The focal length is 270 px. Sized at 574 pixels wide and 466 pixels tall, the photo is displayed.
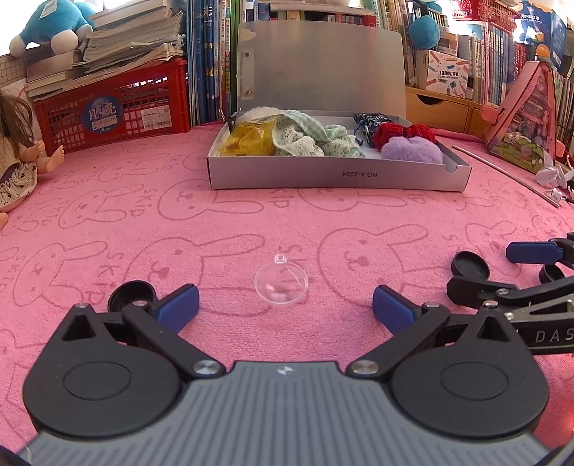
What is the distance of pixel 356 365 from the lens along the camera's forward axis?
6.1 cm

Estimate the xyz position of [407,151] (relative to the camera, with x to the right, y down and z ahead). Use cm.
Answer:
(14.2, -8.6, 28.4)

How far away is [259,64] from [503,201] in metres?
0.445

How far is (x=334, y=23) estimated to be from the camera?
15.45 inches

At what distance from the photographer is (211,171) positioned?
0.821 ft

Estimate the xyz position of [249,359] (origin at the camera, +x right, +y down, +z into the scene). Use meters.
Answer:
(-0.019, 0.068, 0.123)

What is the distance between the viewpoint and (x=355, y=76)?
435mm

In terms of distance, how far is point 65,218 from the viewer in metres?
0.222

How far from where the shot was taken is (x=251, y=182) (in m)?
0.260

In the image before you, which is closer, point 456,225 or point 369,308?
point 369,308

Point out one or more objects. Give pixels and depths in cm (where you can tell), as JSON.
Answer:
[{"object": "open silver cardboard box", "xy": [336, 178], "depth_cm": 26.0}, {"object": "small clear plastic dome", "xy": [281, 287]}]

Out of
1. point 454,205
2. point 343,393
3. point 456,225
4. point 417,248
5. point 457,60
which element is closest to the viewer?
point 343,393

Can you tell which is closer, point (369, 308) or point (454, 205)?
point (369, 308)

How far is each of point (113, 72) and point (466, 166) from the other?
1.676 feet

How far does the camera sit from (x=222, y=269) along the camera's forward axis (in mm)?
176

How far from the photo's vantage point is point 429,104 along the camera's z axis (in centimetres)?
48.0

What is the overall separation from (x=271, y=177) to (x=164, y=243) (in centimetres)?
11.9

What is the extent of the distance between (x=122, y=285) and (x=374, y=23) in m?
0.559
